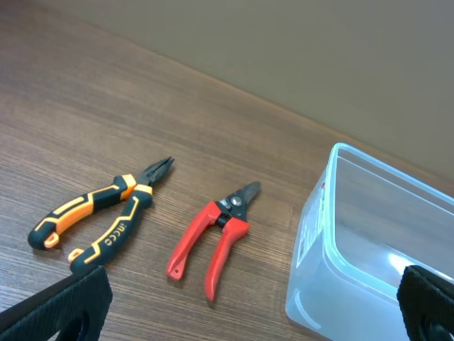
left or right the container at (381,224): right
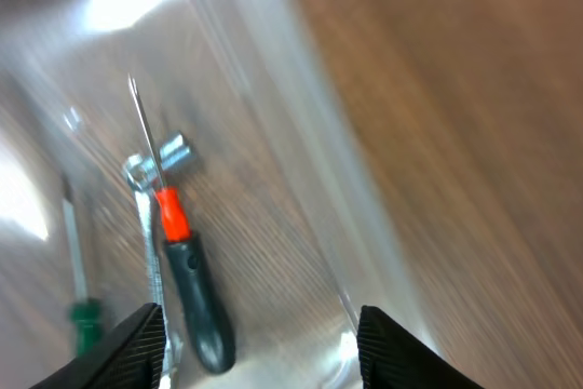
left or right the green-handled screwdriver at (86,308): left
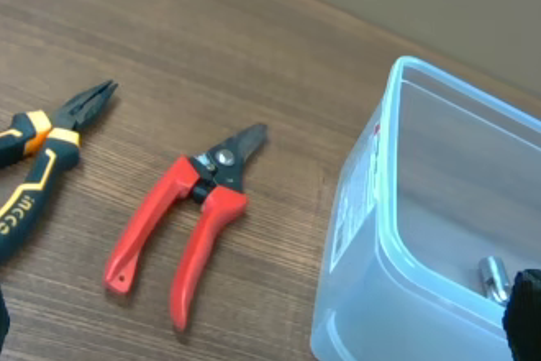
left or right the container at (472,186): right
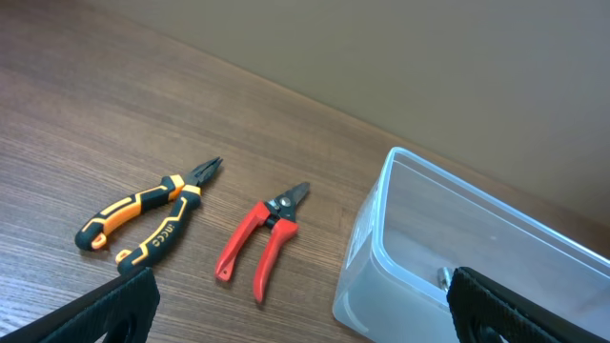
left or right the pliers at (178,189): left
